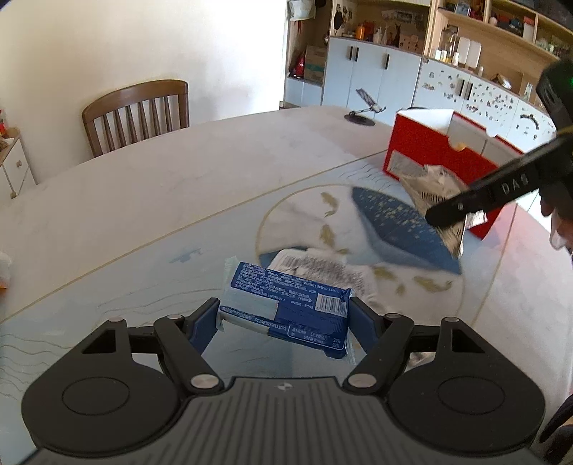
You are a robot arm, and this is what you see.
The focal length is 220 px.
Say the depth of point [336, 148]. (Unit: mm)
approx. 380 mm
Measure the straight-line distance from point [102, 284] to point [389, 330]. (Unit: mm)
approx. 249 mm
What's the distance to point [389, 330] from the camera position? (Unit: mm)
approx. 78 mm
